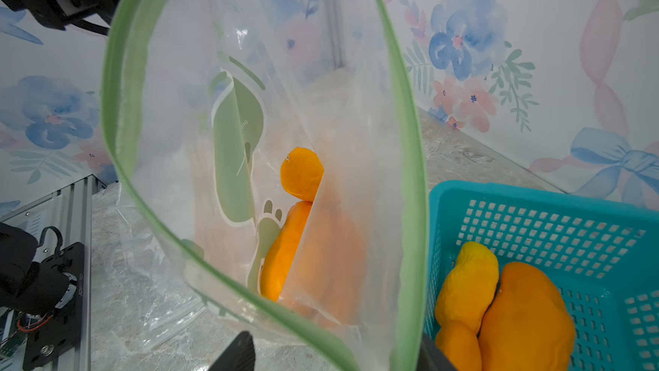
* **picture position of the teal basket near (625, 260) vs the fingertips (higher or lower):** higher
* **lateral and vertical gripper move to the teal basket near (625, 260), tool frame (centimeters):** right: 33.3 / down: 10.0
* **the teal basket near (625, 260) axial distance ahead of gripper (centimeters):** 17.2
